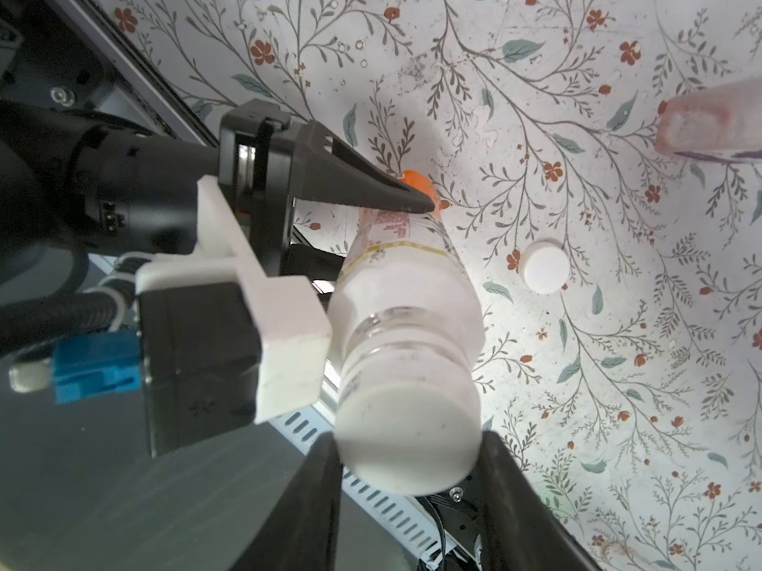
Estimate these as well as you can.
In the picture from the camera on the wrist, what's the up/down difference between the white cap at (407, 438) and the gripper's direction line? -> 11 mm up.
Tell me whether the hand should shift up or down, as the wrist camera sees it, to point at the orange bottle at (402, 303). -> Up.
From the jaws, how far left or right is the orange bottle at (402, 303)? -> 3 mm left.
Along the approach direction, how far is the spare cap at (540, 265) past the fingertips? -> 189 mm.
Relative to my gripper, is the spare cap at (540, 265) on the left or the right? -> Right.
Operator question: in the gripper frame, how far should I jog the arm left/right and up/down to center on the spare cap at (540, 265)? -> 107 mm right, 43 mm down.
